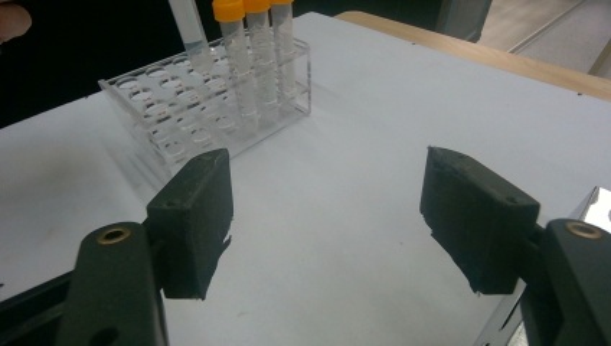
1. Can you tell how far the point at (213, 307) is from the camera?
Roughly 19 cm.
2. The point at (274, 276) — depth?
I'd say 20 cm.
3. Which sits in front relative to the camera, the point at (255, 103) or the point at (346, 263)?
The point at (346, 263) is closer.
4. The point at (359, 120) farther than the point at (154, 103) by?
I'd say 9 cm.
5. Please estimate how far the point at (213, 307) lies from the point at (160, 257).
~13 cm
6. Could you estimate how far the point at (160, 257) is from the camera?
Close to 7 cm.
